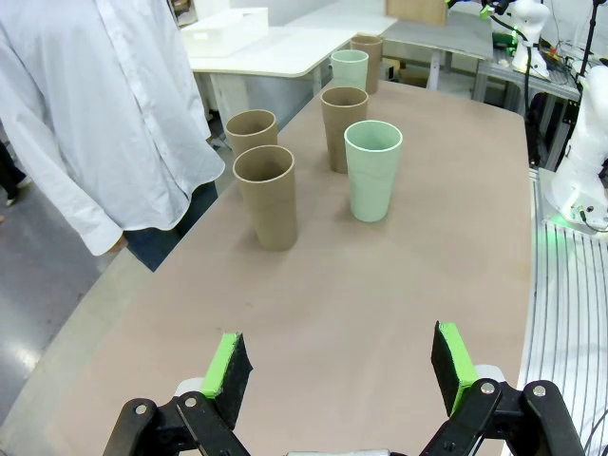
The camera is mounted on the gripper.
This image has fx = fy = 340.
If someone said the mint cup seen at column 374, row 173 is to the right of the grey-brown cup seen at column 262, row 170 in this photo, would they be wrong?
no
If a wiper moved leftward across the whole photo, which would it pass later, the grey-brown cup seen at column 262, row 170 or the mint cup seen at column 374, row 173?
the grey-brown cup
